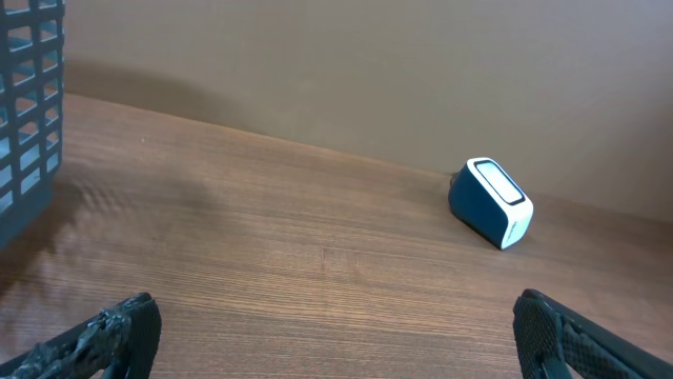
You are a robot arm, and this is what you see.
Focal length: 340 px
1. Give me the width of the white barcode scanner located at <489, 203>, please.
roughly 9.4cm
